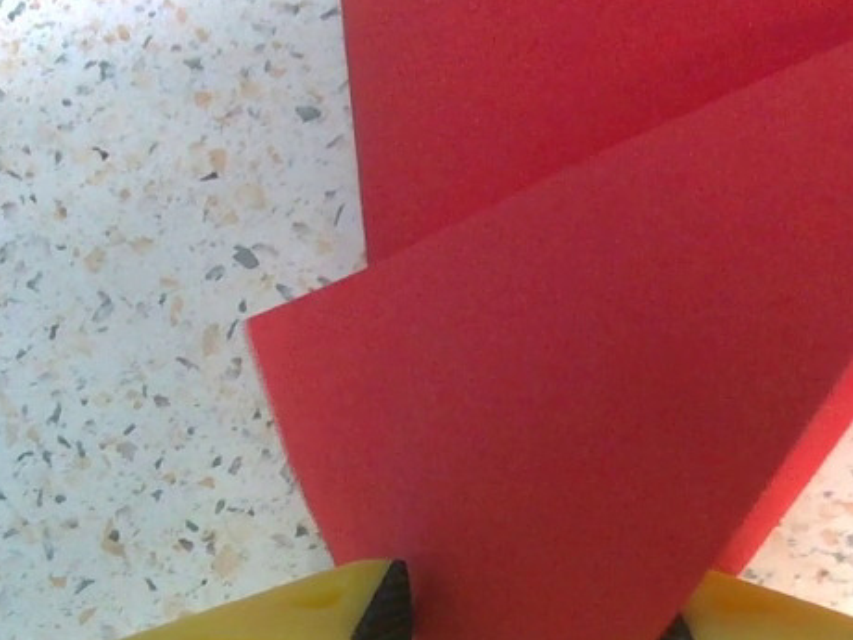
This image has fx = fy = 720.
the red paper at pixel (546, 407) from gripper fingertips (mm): 26
